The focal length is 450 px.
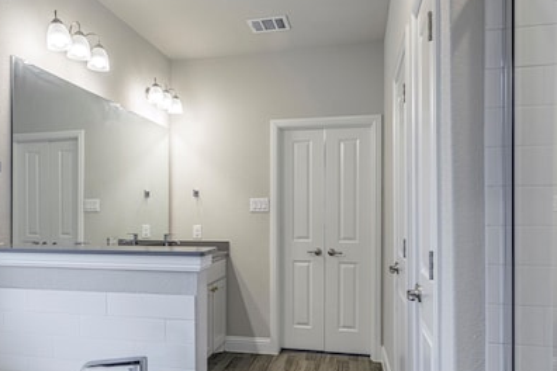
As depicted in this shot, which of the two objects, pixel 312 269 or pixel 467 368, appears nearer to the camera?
pixel 467 368

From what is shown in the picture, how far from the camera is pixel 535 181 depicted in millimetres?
1105

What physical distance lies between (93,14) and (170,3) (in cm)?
52

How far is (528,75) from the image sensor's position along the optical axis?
1.12 meters

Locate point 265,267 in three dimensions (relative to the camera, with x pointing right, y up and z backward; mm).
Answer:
(-122, -721, -3841)

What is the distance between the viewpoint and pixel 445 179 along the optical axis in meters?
1.19

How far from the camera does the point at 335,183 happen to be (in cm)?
390

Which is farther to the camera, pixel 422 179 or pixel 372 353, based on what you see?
pixel 372 353

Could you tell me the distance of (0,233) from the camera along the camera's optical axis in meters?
2.05

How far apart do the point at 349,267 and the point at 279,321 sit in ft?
2.52

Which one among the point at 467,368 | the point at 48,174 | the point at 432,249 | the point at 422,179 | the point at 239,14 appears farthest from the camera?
the point at 239,14

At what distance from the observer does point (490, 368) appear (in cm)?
109

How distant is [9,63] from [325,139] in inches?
97.7

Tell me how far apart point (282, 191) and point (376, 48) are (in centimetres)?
142

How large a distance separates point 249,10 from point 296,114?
0.98 m

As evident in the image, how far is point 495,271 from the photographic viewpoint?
1106mm

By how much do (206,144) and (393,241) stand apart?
192 cm

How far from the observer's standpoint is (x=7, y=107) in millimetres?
2143

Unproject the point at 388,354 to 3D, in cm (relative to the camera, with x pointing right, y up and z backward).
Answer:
(76, -118, -306)

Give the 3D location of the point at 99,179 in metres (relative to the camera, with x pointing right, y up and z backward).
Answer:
(-1.21, 0.04, -2.94)

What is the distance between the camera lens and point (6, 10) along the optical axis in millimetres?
2153

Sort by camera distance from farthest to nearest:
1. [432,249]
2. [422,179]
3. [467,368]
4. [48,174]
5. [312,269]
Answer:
[312,269] → [48,174] → [422,179] → [432,249] → [467,368]

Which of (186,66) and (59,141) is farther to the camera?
(186,66)
